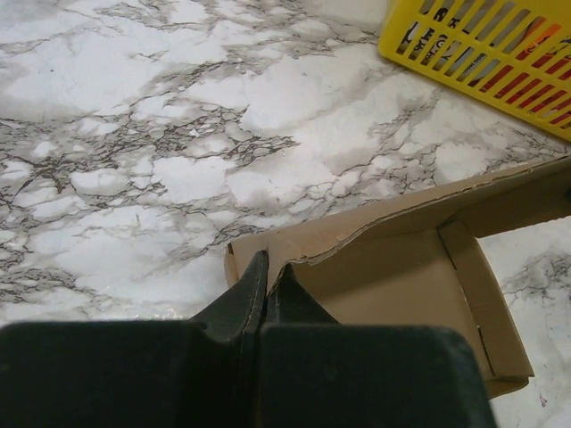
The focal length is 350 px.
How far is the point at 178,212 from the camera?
26.9 centimetres

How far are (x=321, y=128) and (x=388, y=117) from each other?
3.04 inches

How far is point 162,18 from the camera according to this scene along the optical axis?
330mm

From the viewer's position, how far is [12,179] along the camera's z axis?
249 millimetres

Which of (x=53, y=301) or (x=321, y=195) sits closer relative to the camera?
(x=53, y=301)

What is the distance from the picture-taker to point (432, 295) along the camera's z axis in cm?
28.8

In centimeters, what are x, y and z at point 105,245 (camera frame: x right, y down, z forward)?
(-13.0, 2.0, 24.9)

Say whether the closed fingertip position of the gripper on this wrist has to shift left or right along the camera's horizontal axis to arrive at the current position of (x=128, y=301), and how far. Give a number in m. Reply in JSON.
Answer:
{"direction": "left", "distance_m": 0.104}

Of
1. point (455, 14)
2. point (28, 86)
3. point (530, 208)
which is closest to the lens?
point (530, 208)

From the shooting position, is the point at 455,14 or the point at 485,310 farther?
the point at 455,14

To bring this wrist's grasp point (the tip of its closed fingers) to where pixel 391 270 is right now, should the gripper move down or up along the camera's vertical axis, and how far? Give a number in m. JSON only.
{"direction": "down", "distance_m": 0.024}

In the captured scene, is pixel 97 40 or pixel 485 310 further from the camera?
pixel 97 40

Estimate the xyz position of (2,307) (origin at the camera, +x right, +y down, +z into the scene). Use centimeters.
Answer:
(-18.3, 5.7, 22.1)

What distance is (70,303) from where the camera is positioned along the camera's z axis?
0.231m

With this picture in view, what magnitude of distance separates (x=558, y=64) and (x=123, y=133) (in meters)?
0.390

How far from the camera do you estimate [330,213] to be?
30.1 cm

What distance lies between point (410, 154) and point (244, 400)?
1.068ft

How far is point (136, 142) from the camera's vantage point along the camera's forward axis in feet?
0.921

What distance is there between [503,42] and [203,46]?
0.276 metres

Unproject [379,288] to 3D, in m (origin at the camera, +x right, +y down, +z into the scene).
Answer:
(0.073, 0.056, 0.278)

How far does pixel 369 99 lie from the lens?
357 mm

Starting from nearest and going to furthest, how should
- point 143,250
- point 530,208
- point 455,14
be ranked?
point 530,208, point 143,250, point 455,14

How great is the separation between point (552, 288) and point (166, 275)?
0.351 meters

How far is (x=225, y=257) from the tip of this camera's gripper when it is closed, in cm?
11.9

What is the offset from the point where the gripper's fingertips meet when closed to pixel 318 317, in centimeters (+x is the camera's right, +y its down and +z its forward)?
(1.3, 0.4, -6.8)

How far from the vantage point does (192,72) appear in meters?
0.317

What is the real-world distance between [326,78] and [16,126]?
270 mm
